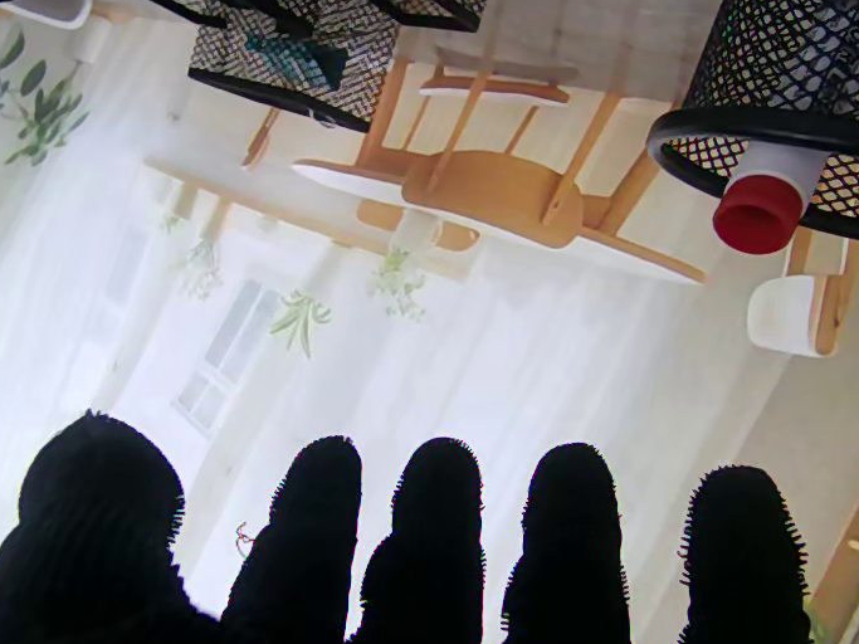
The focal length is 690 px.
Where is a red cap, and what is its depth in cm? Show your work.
Pixel: (759, 209)
Endpoints: (722, 196), (794, 232)
Size in pixels = sqrt((794 - 722)**2 + (232 - 196)**2) = 80 px
True size ~ 1.4 cm
Distance = focal length * true size / size in pixels = 690 * 1.4 / 80 = 12.1 cm
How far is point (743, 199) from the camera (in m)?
0.125
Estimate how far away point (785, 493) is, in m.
0.386
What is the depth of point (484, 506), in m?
0.477
